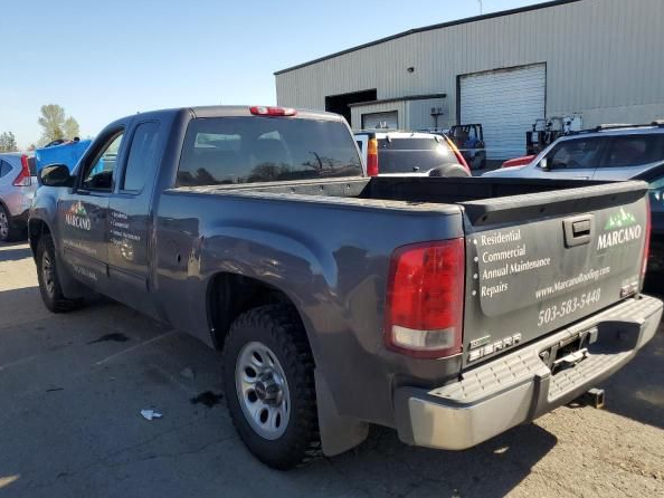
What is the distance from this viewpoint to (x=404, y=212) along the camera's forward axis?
2.24 m

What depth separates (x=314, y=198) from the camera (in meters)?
2.79

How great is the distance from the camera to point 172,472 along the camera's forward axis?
302cm

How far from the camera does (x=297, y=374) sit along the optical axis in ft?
9.04

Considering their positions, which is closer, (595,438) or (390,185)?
(595,438)

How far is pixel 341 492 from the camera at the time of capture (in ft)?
9.28

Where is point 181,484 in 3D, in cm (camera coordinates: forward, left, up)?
(292, 77, -121)

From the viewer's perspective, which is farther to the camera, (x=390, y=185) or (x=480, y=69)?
(x=480, y=69)

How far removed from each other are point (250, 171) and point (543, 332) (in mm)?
2366

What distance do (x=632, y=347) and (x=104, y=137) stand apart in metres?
4.18

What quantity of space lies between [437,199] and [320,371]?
2.24 metres

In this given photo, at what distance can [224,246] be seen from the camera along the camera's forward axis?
3145 mm

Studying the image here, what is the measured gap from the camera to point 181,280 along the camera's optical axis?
3.57 metres

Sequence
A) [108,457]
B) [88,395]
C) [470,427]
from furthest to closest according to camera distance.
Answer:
[88,395], [108,457], [470,427]

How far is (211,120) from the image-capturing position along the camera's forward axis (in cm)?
397

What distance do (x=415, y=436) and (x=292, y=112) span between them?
293cm

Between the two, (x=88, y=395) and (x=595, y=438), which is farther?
(x=88, y=395)

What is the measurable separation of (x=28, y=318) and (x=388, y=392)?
491 centimetres

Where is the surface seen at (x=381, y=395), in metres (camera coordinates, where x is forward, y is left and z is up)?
(2.40, -0.21, -0.62)

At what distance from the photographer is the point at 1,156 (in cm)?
1154

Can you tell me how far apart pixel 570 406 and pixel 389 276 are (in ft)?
5.60

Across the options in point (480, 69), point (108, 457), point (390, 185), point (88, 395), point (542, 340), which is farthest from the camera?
point (480, 69)

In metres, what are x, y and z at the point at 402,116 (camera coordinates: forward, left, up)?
(26.72, -3.32, 6.21)
